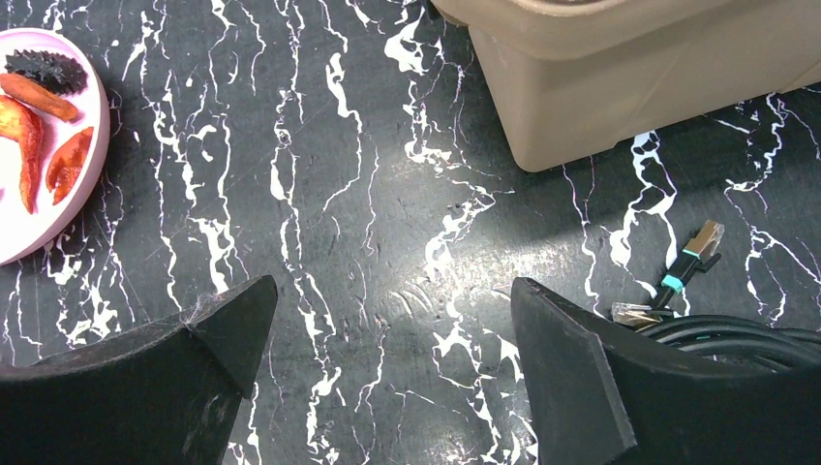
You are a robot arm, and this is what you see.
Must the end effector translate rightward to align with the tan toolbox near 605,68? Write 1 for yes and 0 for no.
1
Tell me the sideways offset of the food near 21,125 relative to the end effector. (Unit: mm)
left 288
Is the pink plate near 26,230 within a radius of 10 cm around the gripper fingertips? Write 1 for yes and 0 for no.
0
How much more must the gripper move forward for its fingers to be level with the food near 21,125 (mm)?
192
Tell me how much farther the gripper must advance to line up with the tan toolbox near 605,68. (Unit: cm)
6
